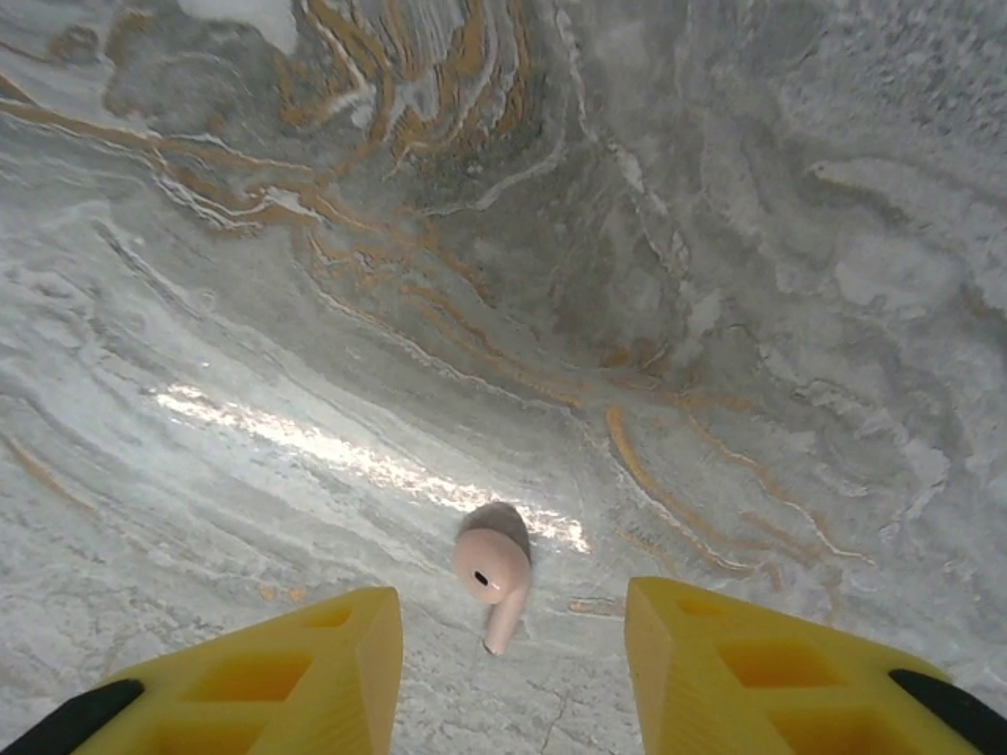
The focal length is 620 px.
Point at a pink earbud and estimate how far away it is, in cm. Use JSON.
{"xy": [491, 549], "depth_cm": 13.5}
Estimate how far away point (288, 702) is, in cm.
6.0
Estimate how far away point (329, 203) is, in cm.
11.9
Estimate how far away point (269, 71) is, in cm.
11.3
